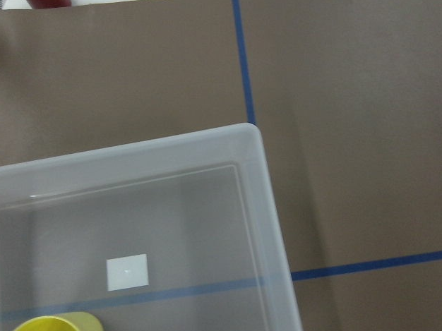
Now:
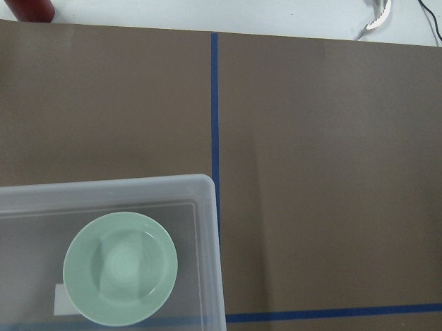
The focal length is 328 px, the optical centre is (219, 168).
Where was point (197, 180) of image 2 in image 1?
[239, 131]
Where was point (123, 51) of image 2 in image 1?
[144, 24]
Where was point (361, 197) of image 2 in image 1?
[411, 140]
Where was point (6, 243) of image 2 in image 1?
[53, 225]
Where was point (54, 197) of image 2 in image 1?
[95, 169]
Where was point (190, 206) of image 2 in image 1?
[232, 168]
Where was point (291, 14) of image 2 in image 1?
out of view
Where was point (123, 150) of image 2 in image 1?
[156, 121]
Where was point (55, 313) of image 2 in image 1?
[110, 289]
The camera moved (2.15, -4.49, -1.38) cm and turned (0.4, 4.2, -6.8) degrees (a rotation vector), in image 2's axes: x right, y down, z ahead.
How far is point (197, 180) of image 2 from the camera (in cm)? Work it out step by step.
In image 1: (239, 131)
Lens distortion: small
With the camera's turn undone = (239, 131) rotated by (-0.4, -4.2, 6.8) degrees = (219, 135)
Parallax in y = 135 - 180 = -45 px
Pixels from centre = 135 - 168 = -33 px
Depth = (focal length × move down - pixels from centre × move ahead) / parallax = (328 × (-4.49) - (-33) × (-1.38)) / (-45) = (-1472.72 - 45.54) / (-45) = -1518.26 / (-45) = 33.7 cm
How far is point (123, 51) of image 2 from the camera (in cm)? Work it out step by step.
In image 1: (144, 24)
Lens distortion: small
With the camera's turn undone = (144, 24) rotated by (-0.4, -4.2, 6.8) degrees = (136, 15)
Parallax in y = 15 - 51 = -36 px
Pixels from centre = 15 - 168 = -153 px
Depth = (focal length × move down - pixels from centre × move ahead) / parallax = (328 × (-4.49) - (-153) × (-1.38)) / (-36) = (-1472.72 - 211.14) / (-36) = -1683.86 / (-36) = 46.8 cm
